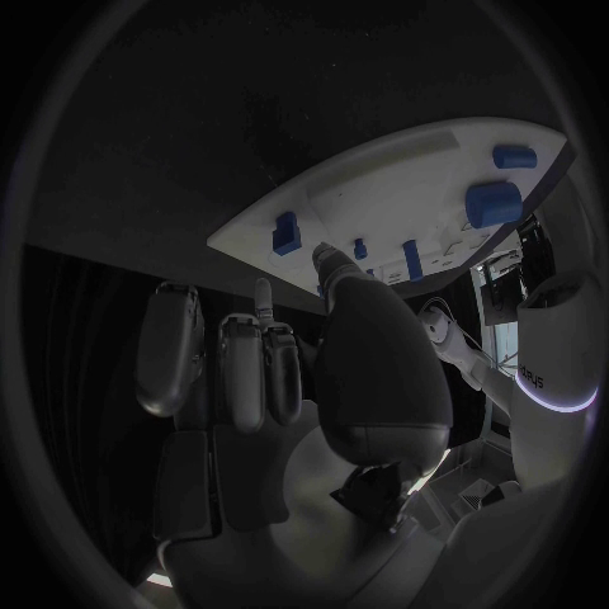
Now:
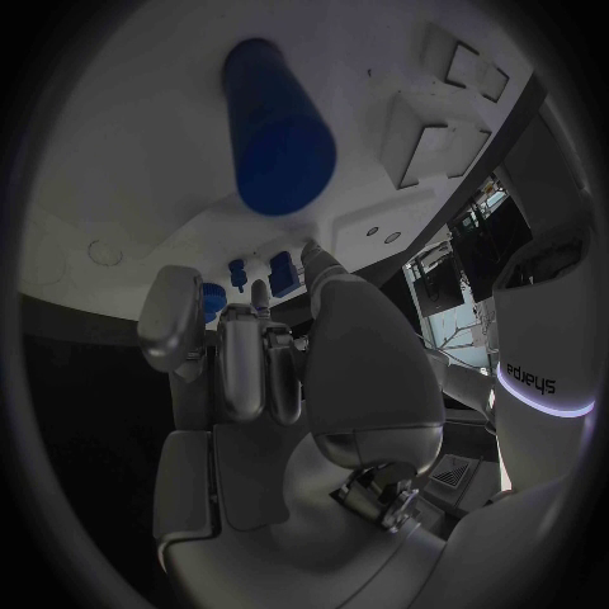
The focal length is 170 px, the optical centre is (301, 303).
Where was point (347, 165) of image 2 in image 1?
[425, 243]
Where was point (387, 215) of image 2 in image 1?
[442, 255]
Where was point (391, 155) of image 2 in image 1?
[442, 242]
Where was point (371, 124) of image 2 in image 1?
[435, 234]
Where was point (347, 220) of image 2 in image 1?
[422, 257]
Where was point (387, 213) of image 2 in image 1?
[442, 255]
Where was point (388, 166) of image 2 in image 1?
[441, 245]
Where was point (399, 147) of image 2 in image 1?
[444, 242]
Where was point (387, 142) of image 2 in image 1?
[441, 237]
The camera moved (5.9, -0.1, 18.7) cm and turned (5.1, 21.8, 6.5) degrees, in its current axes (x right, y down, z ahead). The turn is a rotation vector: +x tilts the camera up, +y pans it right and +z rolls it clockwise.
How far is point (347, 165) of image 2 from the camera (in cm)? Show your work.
Match in image 1: (425, 243)
Lens distortion: too large to triangulate
Depth by eye ≈ 8.7 cm
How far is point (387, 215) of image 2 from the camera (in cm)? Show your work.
Match in image 1: (442, 255)
Lens distortion: too large to triangulate
Depth by eye ≈ 13.7 cm
